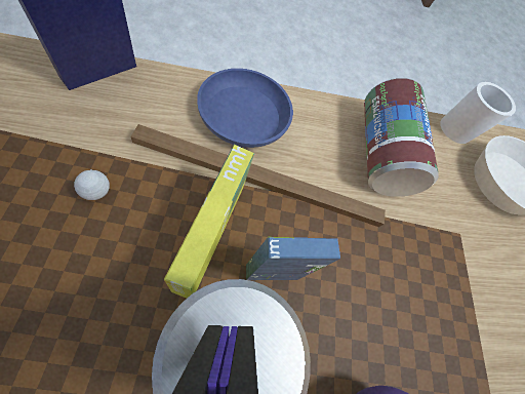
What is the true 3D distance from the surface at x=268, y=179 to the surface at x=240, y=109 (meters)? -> 0.100 m
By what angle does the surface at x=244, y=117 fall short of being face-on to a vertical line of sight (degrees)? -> 0°
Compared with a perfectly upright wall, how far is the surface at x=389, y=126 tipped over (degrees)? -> 41°
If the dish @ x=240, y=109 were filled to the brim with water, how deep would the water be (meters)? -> 0.016 m
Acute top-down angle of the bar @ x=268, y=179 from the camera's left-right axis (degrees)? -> 15°
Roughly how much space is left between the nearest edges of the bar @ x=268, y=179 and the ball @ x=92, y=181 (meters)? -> 0.047 m
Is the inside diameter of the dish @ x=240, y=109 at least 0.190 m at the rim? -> nope
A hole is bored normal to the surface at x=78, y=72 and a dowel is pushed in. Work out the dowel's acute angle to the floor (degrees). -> 0°
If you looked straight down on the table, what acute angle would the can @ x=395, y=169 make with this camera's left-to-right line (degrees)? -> 83°
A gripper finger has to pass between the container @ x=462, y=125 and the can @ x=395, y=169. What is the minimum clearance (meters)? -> 0.064 m
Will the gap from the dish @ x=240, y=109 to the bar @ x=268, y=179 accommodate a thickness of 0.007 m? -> yep
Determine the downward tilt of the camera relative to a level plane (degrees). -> 62°
